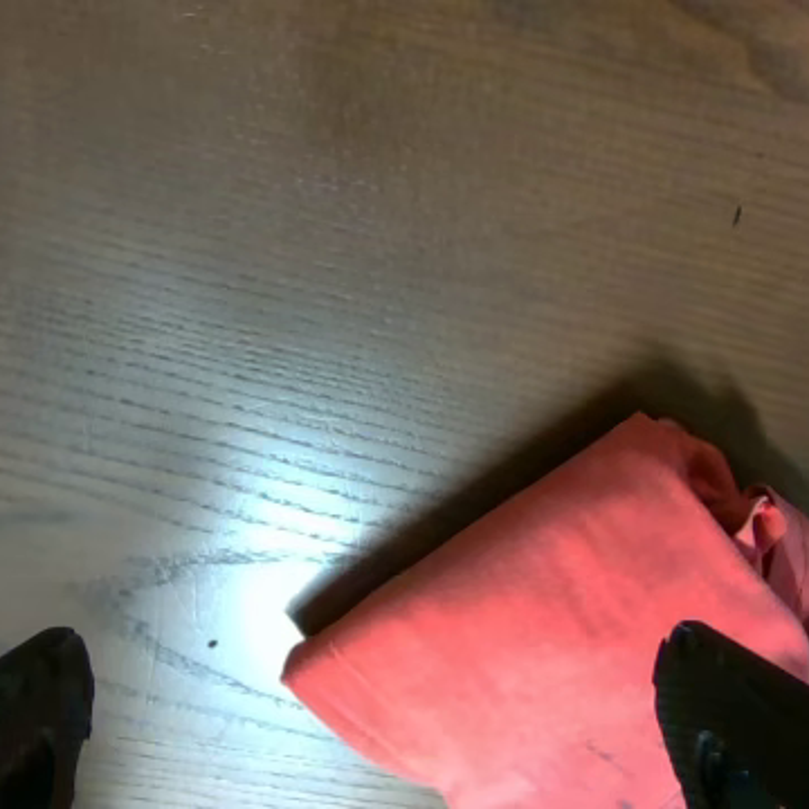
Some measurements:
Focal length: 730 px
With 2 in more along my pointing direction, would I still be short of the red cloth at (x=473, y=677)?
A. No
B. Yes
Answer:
B
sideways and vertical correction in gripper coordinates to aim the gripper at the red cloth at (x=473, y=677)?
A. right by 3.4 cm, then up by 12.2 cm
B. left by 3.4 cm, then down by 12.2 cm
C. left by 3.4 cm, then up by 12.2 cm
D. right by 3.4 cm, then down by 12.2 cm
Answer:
D
